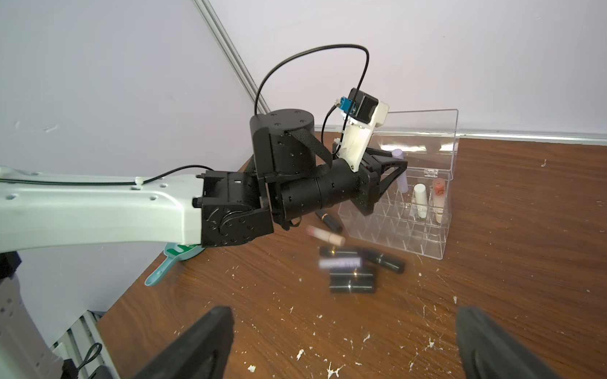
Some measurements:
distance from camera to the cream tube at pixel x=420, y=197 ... 39.2cm.
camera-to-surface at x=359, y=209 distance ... 35.1cm.
